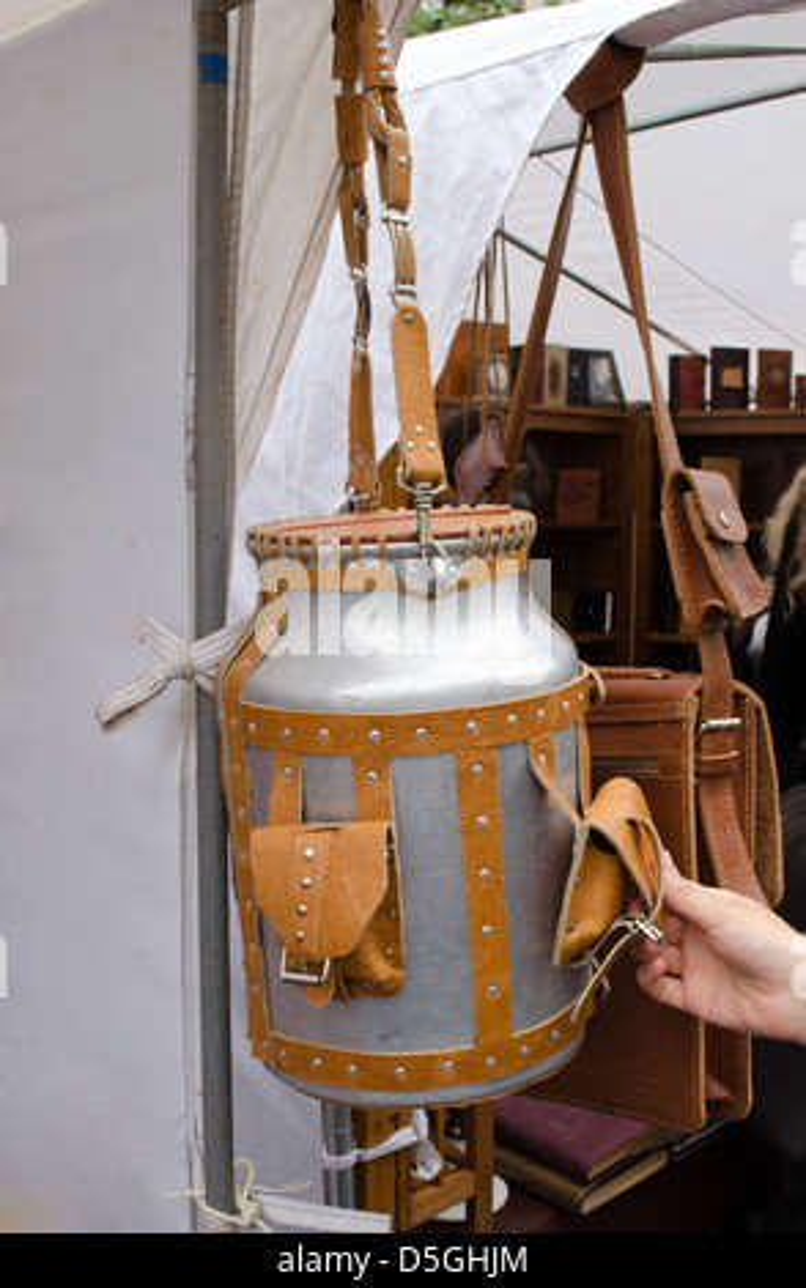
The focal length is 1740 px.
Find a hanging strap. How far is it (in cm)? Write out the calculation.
Pixel: (692, 530)
Opposite edges: (585, 78), (758, 892)
Apparent span = √((758 − 585)² + (892 − 78)²) = 832 px
Real span ≈ 61.6 cm
Distance from the camera = focal length × real span ÷ apparent span = 1740 × 61.6 ÷ 832 = 128.8 cm
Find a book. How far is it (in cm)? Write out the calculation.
Pixel: (574, 1187)
Opposite edges: (497, 1171), (659, 1171)
Apparent span = 659 − 497 = 162 px
Real span ≈ 17.1 cm
Distance from the camera = focal length × real span ÷ apparent span = 1740 × 17.1 ÷ 162 = 183.7 cm
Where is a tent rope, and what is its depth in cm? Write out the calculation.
Pixel: (168, 670)
Opposite edges: (97, 719), (248, 620)
Apparent span = √((248 − 97)² + (719 − 620)²) = 181 px
Real span ≈ 12.6 cm
Distance from the camera = focal length × real span ÷ apparent span = 1740 × 12.6 ÷ 181 = 121.1 cm
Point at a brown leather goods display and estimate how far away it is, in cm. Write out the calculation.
Pixel: (673, 713)
Opposite edges: (631, 56), (697, 1124)
Apparent span = √((697 − 631)² + (1124 − 56)²) = 1070 px
Real span ≈ 79.7 cm
Distance from the camera = focal length × real span ÷ apparent span = 1740 × 79.7 ÷ 1070 = 129.6 cm
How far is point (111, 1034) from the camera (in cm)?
136.4
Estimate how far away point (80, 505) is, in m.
1.318
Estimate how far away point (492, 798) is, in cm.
106.9
